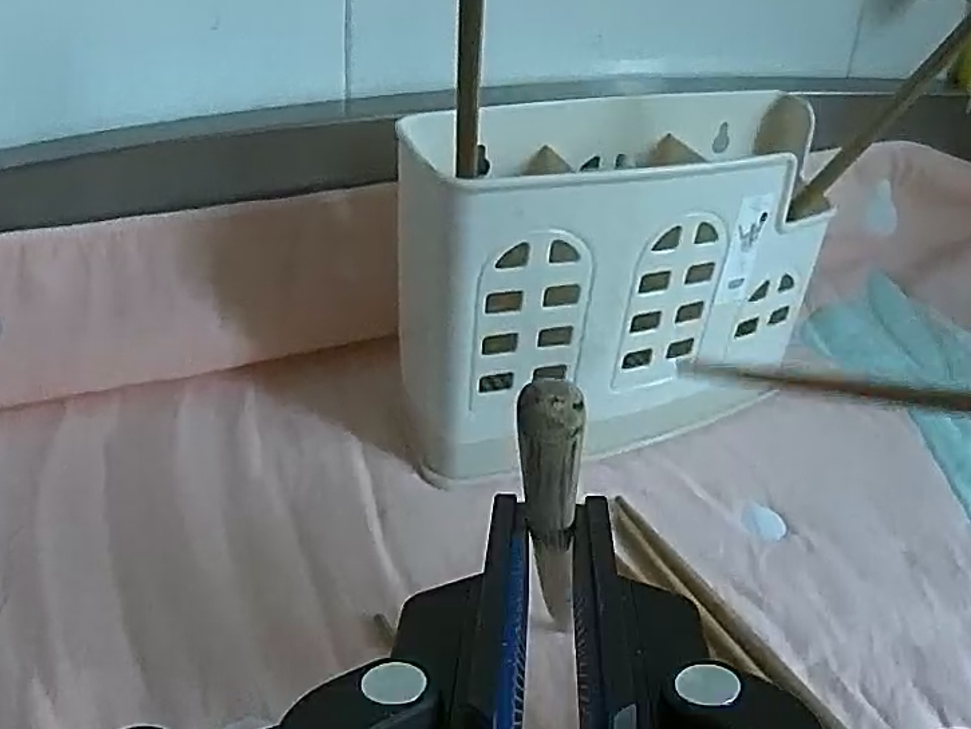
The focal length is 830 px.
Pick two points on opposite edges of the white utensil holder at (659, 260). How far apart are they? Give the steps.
Actual span ≈ 15.3 cm
Edge pixels: (599, 99), (629, 446)
Apparent span = √((629 − 599)² + (446 − 99)²) = 348 px
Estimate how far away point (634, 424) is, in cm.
36.4
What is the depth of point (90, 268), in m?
0.34
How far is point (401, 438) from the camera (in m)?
0.36
